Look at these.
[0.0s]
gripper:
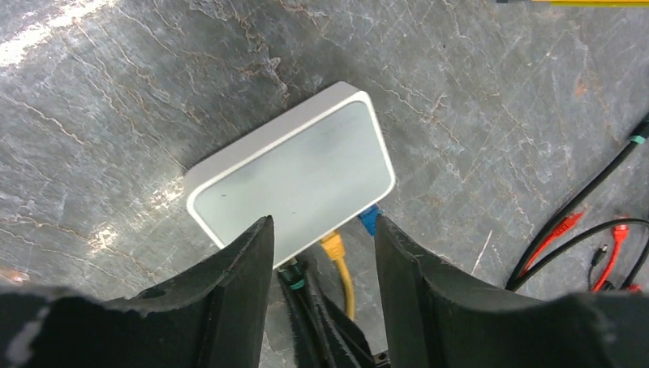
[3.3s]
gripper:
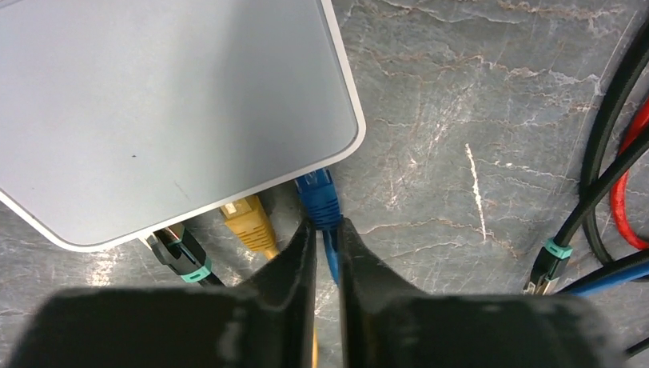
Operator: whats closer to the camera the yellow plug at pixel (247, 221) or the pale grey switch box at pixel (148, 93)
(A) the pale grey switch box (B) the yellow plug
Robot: (A) the pale grey switch box
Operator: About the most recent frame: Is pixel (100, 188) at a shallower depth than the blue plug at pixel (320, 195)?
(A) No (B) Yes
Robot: (B) Yes
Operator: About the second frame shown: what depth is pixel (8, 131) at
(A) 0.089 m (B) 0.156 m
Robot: (A) 0.089 m
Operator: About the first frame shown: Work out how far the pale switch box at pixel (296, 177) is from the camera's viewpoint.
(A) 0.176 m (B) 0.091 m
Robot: (A) 0.176 m
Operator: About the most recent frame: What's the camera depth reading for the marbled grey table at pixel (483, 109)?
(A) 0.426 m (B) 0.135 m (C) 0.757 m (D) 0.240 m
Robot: (B) 0.135 m
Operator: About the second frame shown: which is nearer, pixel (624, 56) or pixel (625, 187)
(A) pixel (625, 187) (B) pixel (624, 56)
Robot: (B) pixel (624, 56)
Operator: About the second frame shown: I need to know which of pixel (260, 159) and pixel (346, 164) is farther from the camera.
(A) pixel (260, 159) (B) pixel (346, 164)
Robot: (B) pixel (346, 164)
